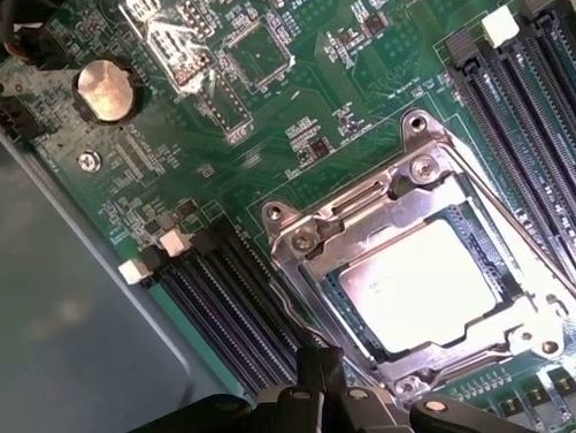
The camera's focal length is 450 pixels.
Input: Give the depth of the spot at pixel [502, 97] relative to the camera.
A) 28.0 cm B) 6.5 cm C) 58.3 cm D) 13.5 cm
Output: D
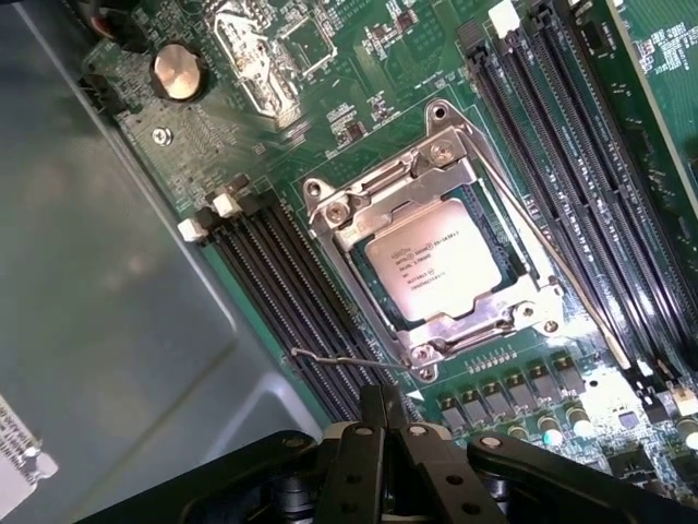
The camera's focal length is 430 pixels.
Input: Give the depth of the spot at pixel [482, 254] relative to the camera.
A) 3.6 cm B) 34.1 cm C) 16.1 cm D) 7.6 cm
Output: C
